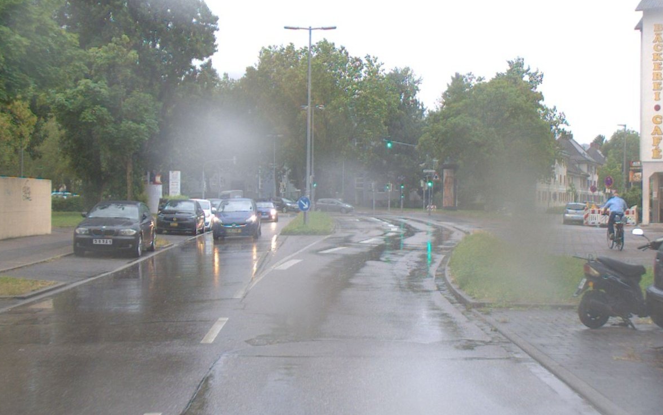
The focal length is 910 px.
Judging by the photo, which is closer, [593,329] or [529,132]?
[593,329]

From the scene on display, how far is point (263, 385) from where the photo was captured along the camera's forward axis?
7724 millimetres

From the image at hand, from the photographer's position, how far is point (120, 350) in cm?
946

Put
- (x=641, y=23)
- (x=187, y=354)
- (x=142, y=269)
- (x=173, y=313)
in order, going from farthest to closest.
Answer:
(x=641, y=23) → (x=142, y=269) → (x=173, y=313) → (x=187, y=354)

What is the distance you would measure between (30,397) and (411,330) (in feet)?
16.3

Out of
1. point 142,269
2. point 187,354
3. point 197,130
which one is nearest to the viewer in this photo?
point 187,354

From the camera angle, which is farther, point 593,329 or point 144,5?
point 144,5

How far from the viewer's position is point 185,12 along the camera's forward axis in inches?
2251

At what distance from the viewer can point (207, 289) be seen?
15375mm

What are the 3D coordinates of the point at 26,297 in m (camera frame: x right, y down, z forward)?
(-4.71, 1.32, 14.22)

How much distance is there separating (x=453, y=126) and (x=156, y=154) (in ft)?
75.4

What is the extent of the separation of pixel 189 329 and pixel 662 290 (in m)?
5.31

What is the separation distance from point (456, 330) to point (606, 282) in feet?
6.24

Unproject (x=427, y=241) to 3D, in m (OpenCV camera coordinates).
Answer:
(8.16, 2.76, 77.85)

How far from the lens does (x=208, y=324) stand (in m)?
11.1

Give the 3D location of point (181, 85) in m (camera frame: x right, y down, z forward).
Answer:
(-9.83, -7.65, 60.09)

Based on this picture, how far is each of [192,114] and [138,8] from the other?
783cm

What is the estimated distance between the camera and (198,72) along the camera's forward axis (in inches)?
2338

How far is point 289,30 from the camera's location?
40513 mm

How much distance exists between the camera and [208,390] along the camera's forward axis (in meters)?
7.43

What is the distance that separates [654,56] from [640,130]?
282 inches

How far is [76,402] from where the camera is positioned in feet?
23.0

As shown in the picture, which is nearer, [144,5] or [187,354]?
[187,354]
